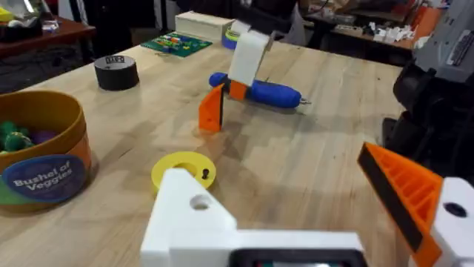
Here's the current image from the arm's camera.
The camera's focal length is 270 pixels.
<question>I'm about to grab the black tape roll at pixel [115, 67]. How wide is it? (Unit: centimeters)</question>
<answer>Approx. 8.1 cm</answer>
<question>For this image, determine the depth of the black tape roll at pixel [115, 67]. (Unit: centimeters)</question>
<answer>Approx. 57.4 cm</answer>
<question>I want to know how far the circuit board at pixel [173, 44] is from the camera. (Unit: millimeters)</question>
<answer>Approx. 831 mm</answer>
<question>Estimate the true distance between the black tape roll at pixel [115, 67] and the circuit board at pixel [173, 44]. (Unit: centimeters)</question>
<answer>Approx. 29.8 cm</answer>
